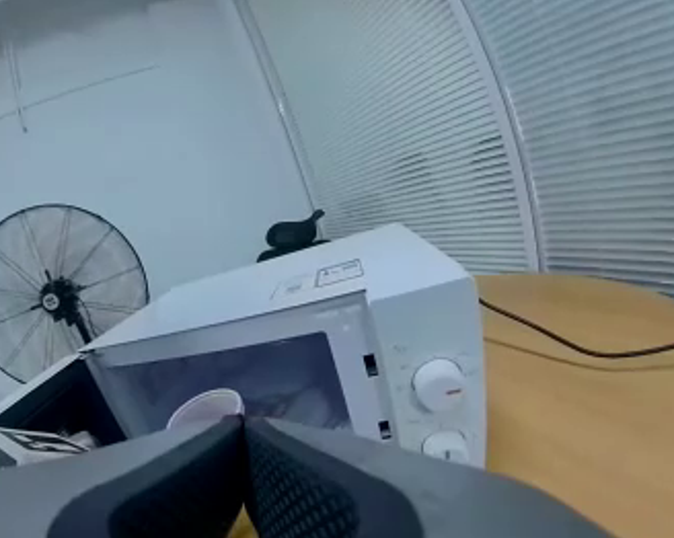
Q: From the camera, how far is pixel (387, 107)? Use inches. A rough figure will do.
A: Roughly 43 in.
Q: Tell me if pixel (426, 309) is nearer to the camera than 5 in.
A: no
Q: How much larger is the depth of pixel (485, 233) than that of pixel (354, 280)? Use inches. A rough figure will do.
A: It's 27 in deeper.
Q: Estimate depth: pixel (56, 116). Use inches. A rough figure will do.
A: Looks like 48 in.
Q: Who's farther from the camera here, pixel (432, 113) or pixel (17, 157)?
A: Pixel (17, 157) is deeper.
Q: Give the 3D distance separating pixel (485, 233) and pixel (426, 309). Use inches. A rough figure will do.
A: They're about 34 in apart.
